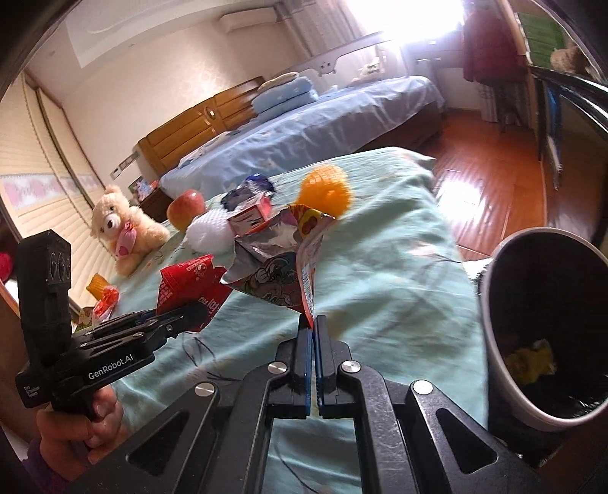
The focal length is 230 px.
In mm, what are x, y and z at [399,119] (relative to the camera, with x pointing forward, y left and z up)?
(1046, -501, 780)

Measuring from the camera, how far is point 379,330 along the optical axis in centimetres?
14.5

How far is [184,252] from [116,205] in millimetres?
259

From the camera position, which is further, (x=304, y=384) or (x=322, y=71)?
(x=322, y=71)

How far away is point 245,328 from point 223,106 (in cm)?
292.9

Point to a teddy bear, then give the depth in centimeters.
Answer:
(122, 228), 42.5 centimeters

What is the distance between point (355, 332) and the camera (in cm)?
15.3

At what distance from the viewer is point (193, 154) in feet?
6.297

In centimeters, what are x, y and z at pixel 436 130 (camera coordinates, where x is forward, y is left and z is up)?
(137.9, -96.7, 99.2)

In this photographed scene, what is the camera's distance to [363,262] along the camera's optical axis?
207mm

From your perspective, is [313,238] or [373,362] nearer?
[313,238]

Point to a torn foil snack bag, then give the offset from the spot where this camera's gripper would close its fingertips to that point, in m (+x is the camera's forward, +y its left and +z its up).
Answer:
(277, 258), offset (-0.015, 0.016, 0.037)

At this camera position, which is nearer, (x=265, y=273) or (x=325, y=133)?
(x=265, y=273)

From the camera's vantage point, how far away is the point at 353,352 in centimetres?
14.2

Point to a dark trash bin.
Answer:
[547,323]

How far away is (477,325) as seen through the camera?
12.9 centimetres

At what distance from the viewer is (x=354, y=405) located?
0.215 ft

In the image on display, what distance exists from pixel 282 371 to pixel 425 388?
0.051 meters

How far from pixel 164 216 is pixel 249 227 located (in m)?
2.226

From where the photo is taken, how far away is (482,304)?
0.471ft
